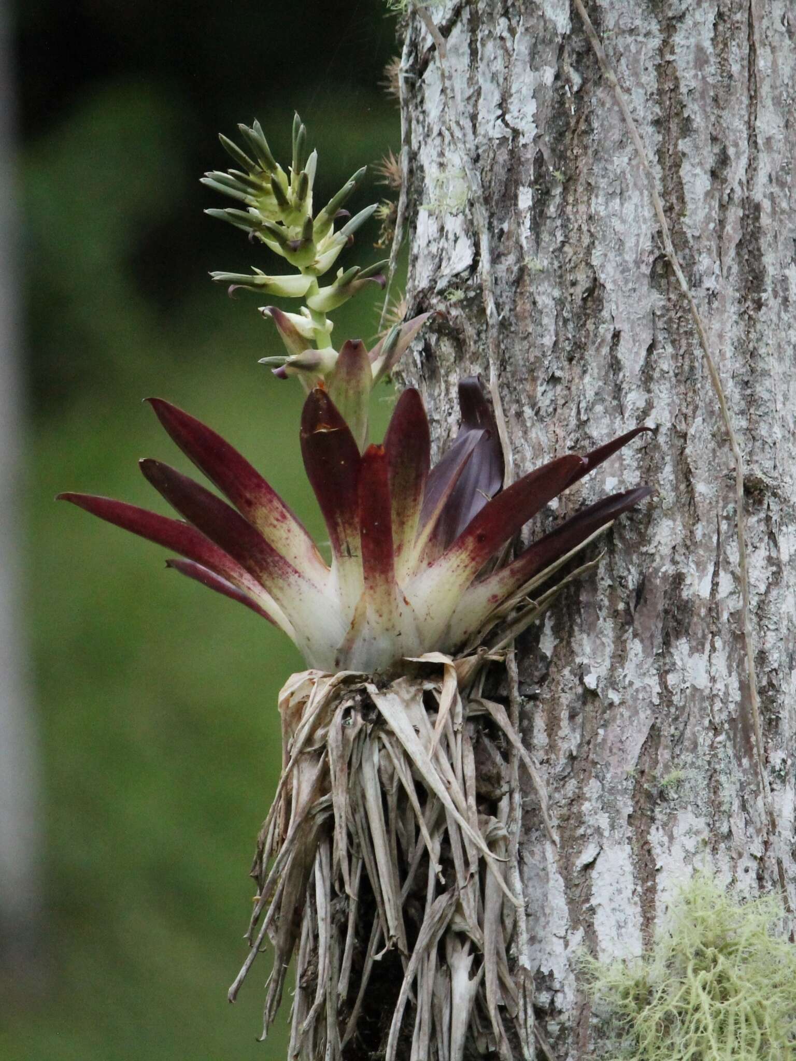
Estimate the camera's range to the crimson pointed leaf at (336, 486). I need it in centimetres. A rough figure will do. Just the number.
119

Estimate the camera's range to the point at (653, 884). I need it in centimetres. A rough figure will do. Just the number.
120

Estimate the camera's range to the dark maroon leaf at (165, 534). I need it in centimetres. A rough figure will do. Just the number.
129

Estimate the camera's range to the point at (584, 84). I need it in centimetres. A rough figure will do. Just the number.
127

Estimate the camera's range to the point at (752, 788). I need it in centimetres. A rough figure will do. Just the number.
122

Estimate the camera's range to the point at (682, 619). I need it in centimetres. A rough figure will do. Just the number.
123

